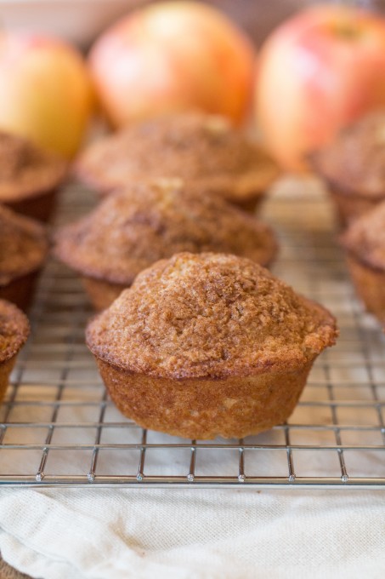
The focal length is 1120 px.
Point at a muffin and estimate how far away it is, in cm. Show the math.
Location: (208, 346)
Opposite edges: (93, 352), (334, 340)
Size in the image = sqrt((334 - 93)^2 + (352 - 340)^2) = 241 px
Real size: about 8.1 cm
Depth = focal length * real size / size in the image = 1120 * 8.1 / 241 = 37.6 cm
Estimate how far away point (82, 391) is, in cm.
43.3
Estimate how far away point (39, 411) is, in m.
0.417
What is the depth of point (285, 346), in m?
0.370
